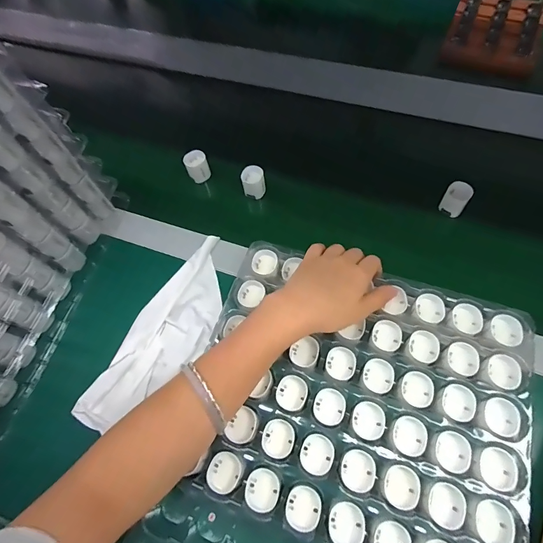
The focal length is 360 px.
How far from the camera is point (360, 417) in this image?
341mm

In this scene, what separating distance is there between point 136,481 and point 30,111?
13.57 inches

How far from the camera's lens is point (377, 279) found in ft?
1.223

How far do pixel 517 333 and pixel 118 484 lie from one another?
375mm

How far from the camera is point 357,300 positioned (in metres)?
0.337

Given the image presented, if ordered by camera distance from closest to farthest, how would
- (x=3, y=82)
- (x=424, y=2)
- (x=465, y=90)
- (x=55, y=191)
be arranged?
1. (x=3, y=82)
2. (x=55, y=191)
3. (x=465, y=90)
4. (x=424, y=2)

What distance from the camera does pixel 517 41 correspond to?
561 mm

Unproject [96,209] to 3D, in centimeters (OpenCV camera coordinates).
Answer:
(-22.7, -8.2, 46.4)

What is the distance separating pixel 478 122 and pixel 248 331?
21.15 inches

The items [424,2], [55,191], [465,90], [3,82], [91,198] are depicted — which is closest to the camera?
[3,82]

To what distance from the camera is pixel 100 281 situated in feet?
1.539

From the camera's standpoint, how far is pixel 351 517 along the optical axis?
1.018 feet

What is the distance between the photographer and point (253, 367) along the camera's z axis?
0.306 m

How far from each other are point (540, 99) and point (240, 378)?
615 mm

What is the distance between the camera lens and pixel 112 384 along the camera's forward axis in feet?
1.289

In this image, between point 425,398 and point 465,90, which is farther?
point 465,90

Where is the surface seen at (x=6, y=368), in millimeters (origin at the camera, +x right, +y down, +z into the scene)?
(-270, 98, 378)

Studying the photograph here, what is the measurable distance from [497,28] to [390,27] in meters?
0.326

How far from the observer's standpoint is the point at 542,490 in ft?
1.037

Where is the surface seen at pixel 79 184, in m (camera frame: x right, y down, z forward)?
(-0.230, -0.105, 0.428)

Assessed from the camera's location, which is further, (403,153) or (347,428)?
(403,153)

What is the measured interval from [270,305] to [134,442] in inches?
5.97

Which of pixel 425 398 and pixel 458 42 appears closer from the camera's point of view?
pixel 425 398
